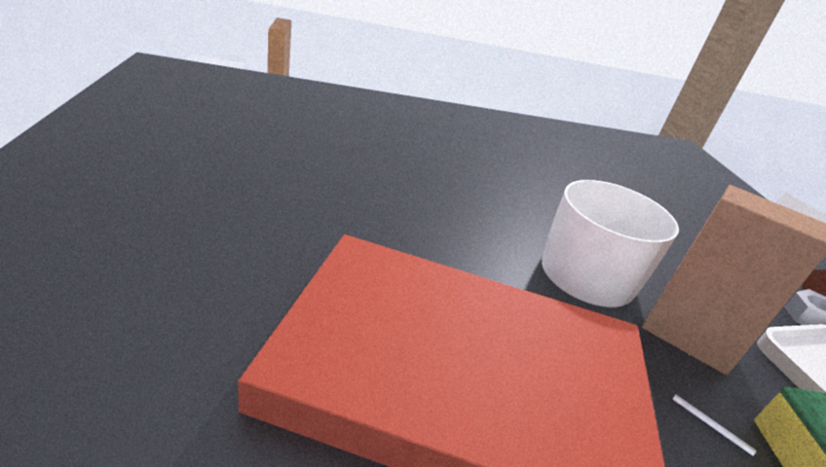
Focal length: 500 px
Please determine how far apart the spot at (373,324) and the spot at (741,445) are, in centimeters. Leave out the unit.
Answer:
27
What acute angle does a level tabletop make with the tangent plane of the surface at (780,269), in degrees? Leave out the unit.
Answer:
90
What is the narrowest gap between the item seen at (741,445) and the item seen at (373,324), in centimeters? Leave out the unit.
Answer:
3
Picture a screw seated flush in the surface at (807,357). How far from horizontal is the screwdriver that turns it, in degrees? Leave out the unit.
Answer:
90
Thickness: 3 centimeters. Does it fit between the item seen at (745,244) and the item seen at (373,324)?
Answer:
yes
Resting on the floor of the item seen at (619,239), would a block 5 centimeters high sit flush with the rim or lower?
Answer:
yes
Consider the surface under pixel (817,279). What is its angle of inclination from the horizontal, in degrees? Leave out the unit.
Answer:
90
